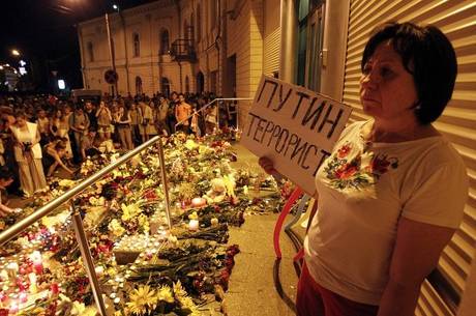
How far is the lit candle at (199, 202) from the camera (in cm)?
455.5
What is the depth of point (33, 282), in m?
3.411
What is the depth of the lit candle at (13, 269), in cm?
352.5
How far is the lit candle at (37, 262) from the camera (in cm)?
370.1
